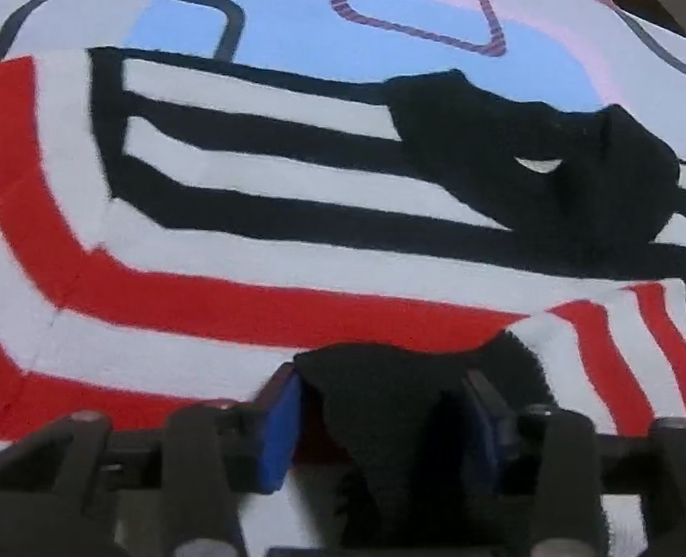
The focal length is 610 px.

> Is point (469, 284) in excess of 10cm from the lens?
Yep
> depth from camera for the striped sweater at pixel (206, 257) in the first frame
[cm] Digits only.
17.4
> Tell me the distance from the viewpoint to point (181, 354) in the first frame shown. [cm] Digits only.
15.3
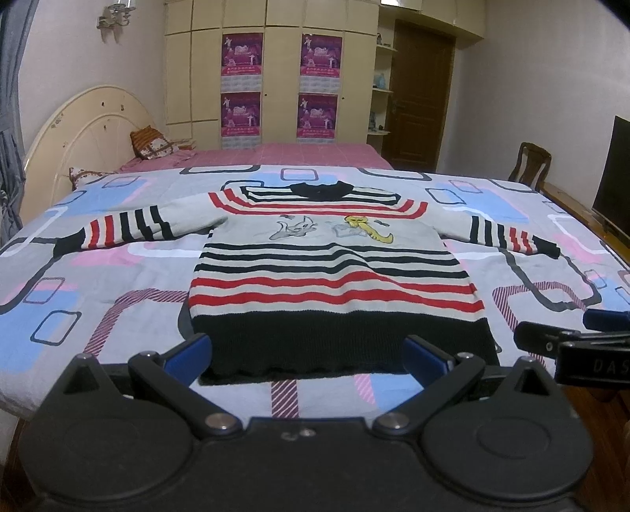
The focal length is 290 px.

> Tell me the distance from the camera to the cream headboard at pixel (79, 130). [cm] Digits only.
107.5
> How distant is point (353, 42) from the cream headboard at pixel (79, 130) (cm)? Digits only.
243.0
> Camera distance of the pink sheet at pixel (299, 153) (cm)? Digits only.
193.4
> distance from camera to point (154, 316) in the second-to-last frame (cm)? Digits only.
15.7
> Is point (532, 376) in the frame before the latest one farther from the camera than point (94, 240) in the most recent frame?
Nope
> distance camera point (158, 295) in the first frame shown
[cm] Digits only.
16.1
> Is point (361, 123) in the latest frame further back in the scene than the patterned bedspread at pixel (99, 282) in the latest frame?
Yep
